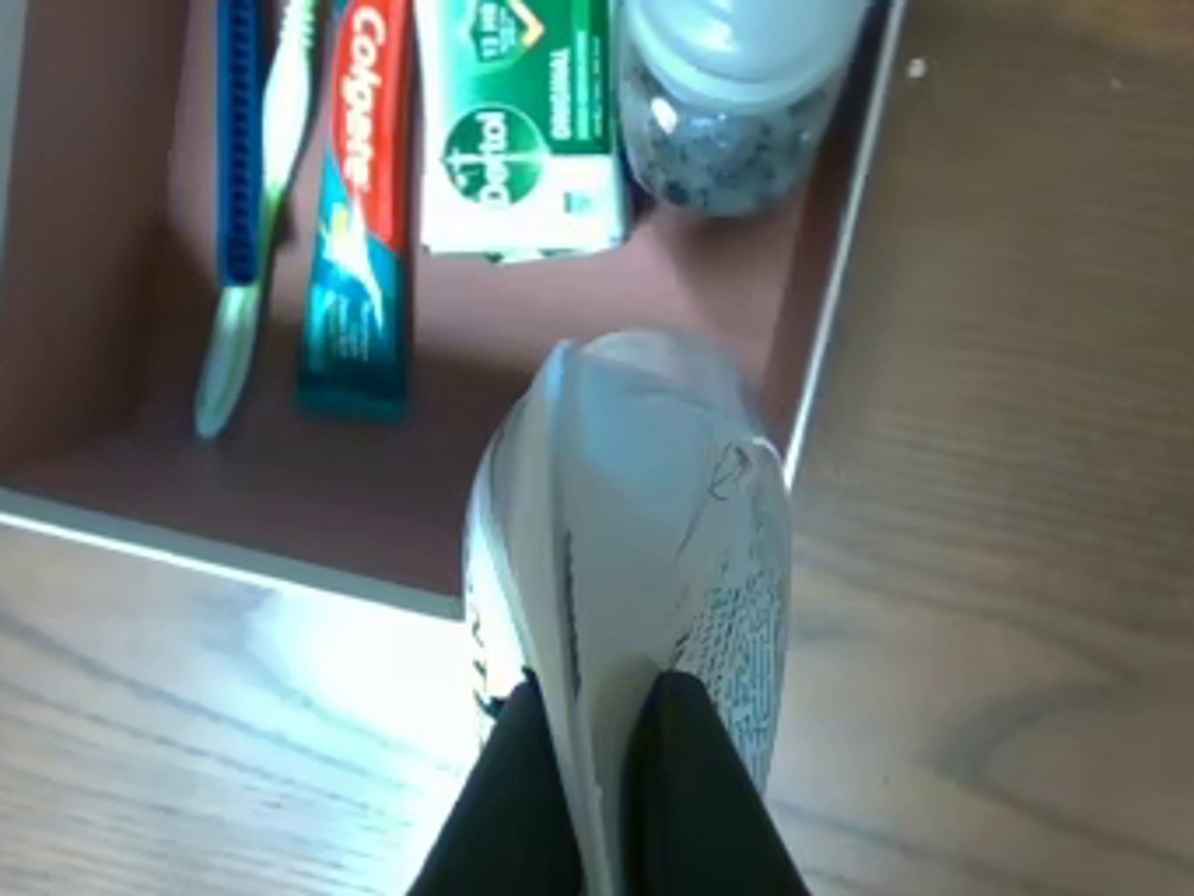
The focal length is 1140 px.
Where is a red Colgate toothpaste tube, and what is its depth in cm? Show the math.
Location: (358, 285)
Edge pixels: (321, 154), (412, 161)
Apparent span = √((412 - 321)² + (161 - 154)²) = 91 px
Real span ≈ 2.6 cm
Depth = focal length × real span / apparent span = 1140 × 2.6 / 91 = 32.6 cm
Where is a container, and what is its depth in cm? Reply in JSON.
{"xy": [313, 502], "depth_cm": 31.5}
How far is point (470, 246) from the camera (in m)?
0.311
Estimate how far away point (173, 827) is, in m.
0.379
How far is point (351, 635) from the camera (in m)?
0.362
